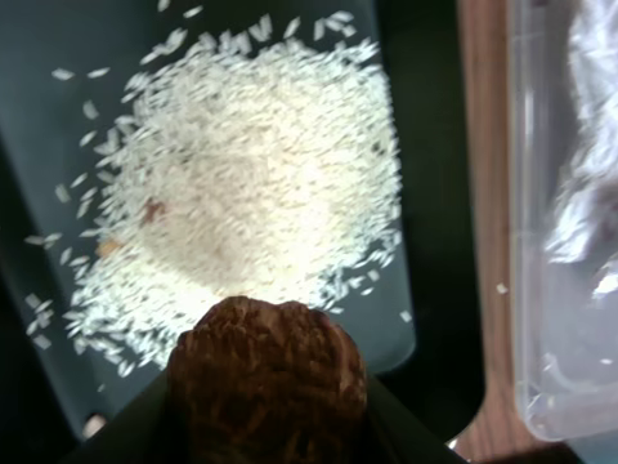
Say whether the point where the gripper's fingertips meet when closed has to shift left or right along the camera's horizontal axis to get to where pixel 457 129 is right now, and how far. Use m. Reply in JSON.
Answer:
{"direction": "right", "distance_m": 0.061}

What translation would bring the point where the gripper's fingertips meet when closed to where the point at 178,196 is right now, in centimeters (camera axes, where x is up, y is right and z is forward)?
(4.8, -4.2, 6.7)

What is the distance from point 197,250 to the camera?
16.9 centimetres

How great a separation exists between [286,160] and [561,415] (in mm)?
211

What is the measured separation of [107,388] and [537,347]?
0.212 meters

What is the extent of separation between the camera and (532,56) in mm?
177

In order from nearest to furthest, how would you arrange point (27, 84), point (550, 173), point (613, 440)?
1. point (27, 84)
2. point (550, 173)
3. point (613, 440)

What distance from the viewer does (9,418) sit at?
15.1cm

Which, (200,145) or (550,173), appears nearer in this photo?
(200,145)

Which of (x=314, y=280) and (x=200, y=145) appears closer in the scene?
(x=200, y=145)

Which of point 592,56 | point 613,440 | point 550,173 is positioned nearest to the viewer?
point 592,56

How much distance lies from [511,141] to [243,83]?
0.119m

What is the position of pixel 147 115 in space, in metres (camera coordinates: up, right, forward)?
(0.044, -0.060, 0.151)

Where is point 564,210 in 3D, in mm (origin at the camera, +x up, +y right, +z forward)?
(9, 108, 188)

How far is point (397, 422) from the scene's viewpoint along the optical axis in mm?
67

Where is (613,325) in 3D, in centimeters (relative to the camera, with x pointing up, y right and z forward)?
(-4.9, 15.7, 23.1)

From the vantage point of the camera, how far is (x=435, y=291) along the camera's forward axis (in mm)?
188

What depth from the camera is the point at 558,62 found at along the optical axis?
0.563 feet

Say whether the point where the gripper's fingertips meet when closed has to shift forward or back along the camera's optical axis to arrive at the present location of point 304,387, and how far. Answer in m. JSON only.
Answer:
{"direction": "back", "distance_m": 0.026}

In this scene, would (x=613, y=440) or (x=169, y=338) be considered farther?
(x=613, y=440)

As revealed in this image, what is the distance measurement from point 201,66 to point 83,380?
0.142 metres

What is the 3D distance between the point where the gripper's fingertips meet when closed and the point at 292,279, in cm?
8.9

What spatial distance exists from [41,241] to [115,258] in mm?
29

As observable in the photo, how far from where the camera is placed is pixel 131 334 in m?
0.174

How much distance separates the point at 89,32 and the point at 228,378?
135 mm

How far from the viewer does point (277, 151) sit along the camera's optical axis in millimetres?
166

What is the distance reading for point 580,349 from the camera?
230 millimetres
